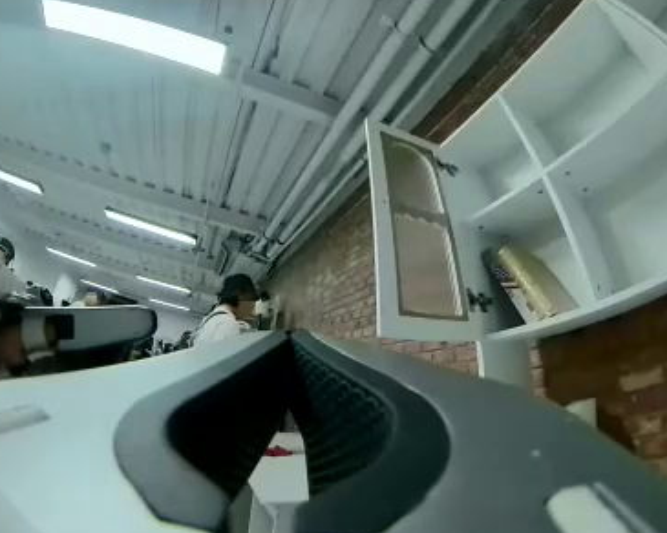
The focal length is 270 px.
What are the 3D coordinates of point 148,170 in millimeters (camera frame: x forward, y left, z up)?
(2451, 1994, 971)

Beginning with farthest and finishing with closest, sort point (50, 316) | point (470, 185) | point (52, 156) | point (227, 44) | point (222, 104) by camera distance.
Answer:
point (52, 156) → point (222, 104) → point (227, 44) → point (470, 185) → point (50, 316)

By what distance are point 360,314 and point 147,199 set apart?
8.896 feet

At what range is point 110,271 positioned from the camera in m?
4.210

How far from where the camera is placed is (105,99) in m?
1.560

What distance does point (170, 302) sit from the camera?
15.106ft

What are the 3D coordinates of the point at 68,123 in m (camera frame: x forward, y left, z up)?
(1.732, 2.609, 1.287)

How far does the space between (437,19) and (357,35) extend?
0.557 metres

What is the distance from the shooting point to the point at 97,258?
415.3 centimetres

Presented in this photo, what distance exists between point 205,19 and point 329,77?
89.7 centimetres

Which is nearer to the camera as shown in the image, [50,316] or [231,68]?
[50,316]

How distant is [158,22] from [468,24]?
154.0cm

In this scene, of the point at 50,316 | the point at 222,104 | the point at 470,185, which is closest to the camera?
the point at 50,316

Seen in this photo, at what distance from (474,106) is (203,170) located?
7.940ft

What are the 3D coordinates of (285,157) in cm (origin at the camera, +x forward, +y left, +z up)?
(230.0, 41.6, 96.5)

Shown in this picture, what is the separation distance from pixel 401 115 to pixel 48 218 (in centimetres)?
545.8

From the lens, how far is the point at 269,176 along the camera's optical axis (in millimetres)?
2533

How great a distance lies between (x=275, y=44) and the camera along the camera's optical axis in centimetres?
132.6

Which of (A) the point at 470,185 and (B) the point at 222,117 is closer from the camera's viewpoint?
(A) the point at 470,185

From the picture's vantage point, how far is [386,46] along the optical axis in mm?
1055

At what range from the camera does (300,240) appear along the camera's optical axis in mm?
3102

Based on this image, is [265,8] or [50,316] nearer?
[50,316]

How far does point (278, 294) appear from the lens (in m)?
3.453
